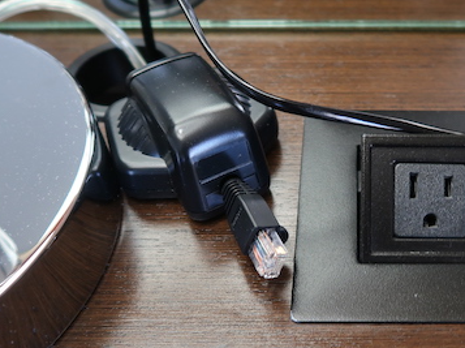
Ranking the black power adapter at pixel (199,150) and the black rubber grommet at pixel (108,73) by distance from the camera, which comes out farther? Reply in plain English. Answer: Of the black power adapter at pixel (199,150) and the black rubber grommet at pixel (108,73), the one with the larger depth is the black rubber grommet.
Please report the distance between the lens and the black electrical cord at pixel (249,87). Give it in metres. Roughly is fine. Reply in plain English. Answer: The camera sees the black electrical cord at pixel (249,87) at a depth of 0.42 metres.
Tell me the distance between the black electrical cord at pixel (249,87) and the black rubber grommet at pixel (108,73). Give it in metres. Roughly is fine. Reply in plain English. Answer: The distance separating the black electrical cord at pixel (249,87) and the black rubber grommet at pixel (108,73) is roughly 0.09 metres.
Out of the white cable at pixel (59,7) and the surface at (227,309), which is closer in? Reply in plain English. Answer: Of the two, the white cable at pixel (59,7) and the surface at (227,309), the one nearest the camera is the surface at (227,309).
Which is closest to the camera between the surface at (430,86) and the surface at (44,252)? Reply in plain English. Answer: In the comparison between the surface at (430,86) and the surface at (44,252), the closer to the camera is the surface at (44,252).
Estimate the camera's range to the dark object on desk at pixel (464,284). Give it in metres. Roughly is fine. Reply in plain English. Answer: The photo places the dark object on desk at pixel (464,284) at a depth of 0.40 metres.
